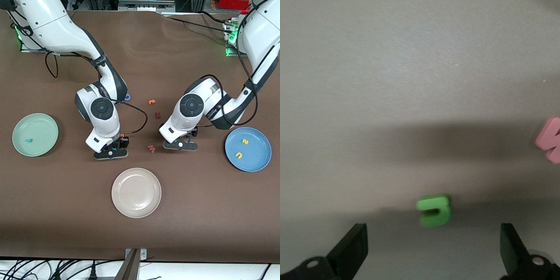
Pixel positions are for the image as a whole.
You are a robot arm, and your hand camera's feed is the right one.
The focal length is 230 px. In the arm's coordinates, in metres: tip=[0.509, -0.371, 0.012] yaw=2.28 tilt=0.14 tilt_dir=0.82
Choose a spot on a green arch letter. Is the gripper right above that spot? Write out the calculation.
Green arch letter: at (434, 210)
Where the gripper would land: (435, 219)
Offset right in the image ≈ -0.001 m
Offset up in the image ≈ 0.003 m
Image right, in the arm's axes = (cos(yaw), sin(yaw)) = (cos(2.28), sin(2.28)) = (-0.651, 0.759)
Image up, in the arm's axes = (-sin(yaw), cos(yaw)) = (-0.759, -0.651)
Move = offset right × image right + offset up × image up = -0.001 × (-0.651, 0.759) + 0.003 × (-0.759, -0.651) = (-0.002, -0.003) m
Goal = tip + move = (0.509, -0.371) + (-0.002, -0.003) = (0.507, -0.374) m
Length of the move = √((-0.002)² + (-0.003)²) = 0.004 m
Lined up (within 0.02 m)? 0.004 < 0.02, so yes
